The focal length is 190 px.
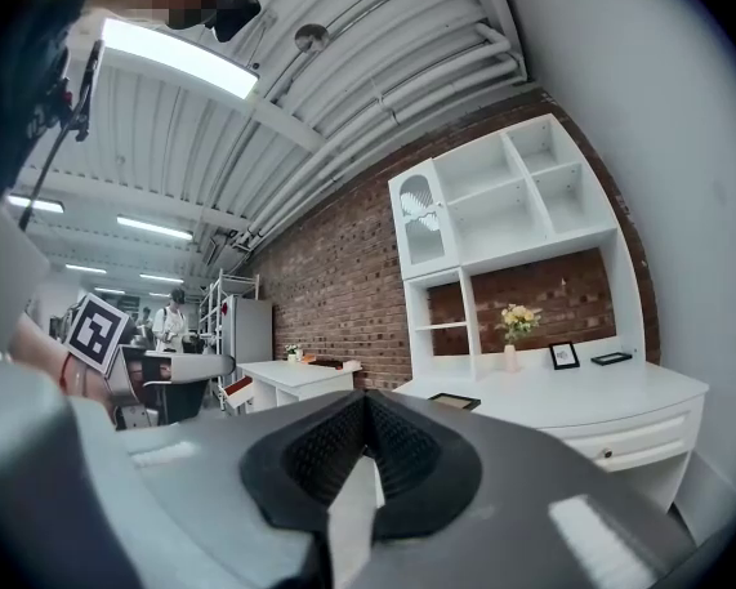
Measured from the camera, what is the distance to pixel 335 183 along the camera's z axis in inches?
74.83

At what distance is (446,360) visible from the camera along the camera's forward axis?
999 mm

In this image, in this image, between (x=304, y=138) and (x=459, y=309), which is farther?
(x=304, y=138)

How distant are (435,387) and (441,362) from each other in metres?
0.323

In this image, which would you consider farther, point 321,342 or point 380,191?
point 321,342

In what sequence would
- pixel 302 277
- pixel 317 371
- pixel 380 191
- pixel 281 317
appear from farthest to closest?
pixel 281 317 → pixel 302 277 → pixel 380 191 → pixel 317 371

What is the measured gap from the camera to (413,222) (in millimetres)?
963

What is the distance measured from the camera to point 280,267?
2.501m

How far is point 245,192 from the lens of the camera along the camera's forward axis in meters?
2.160

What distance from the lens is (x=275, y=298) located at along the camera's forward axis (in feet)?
8.229

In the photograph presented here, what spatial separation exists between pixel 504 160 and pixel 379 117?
1017 mm

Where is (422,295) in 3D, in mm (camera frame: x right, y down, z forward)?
(304, 7, 1066)

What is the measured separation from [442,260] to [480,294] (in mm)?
358

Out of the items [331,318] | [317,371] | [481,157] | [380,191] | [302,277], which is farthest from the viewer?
[302,277]

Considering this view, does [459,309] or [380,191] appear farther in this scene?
[380,191]

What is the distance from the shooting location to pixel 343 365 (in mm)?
1400

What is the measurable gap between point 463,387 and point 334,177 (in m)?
1.966

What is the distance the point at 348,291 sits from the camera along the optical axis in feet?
5.388

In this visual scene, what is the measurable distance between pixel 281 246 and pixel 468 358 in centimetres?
258.0

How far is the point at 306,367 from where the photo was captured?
5.011 ft

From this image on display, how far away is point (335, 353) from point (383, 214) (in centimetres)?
124.9

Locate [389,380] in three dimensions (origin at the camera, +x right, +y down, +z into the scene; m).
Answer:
(0.154, 0.611, 1.299)

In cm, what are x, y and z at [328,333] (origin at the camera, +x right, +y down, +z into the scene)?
(-36.9, 35.8, 175.4)
